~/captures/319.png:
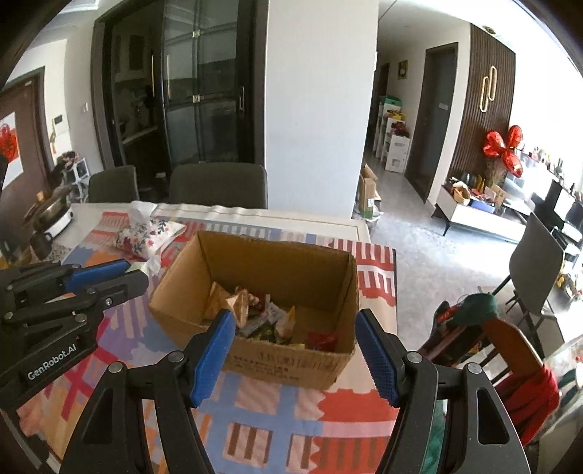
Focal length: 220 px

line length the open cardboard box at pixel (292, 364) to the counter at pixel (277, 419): 4.8 inches
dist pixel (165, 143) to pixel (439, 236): 101.0 inches
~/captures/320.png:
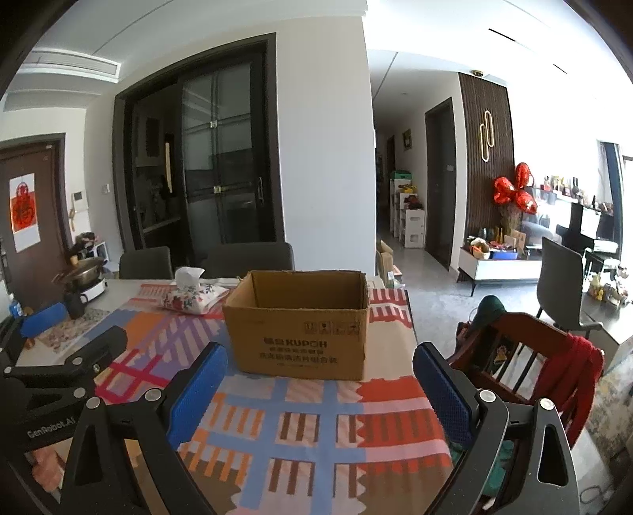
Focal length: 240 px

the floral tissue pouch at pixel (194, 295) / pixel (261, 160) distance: 47.3 inches
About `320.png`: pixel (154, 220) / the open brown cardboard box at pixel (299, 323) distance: 125.5 inches
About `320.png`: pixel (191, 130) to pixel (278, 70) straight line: 30.9 inches
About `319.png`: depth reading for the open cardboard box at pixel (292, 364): 8.5 inches
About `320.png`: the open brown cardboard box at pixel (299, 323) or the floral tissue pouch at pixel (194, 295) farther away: The floral tissue pouch
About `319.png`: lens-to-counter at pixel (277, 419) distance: 9.8 inches
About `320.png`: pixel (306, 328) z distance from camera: 14.2 inches
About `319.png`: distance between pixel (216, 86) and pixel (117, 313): 55.5 inches
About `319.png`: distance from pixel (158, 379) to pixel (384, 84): 200.8 inches
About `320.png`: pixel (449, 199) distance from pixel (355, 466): 122.8 inches
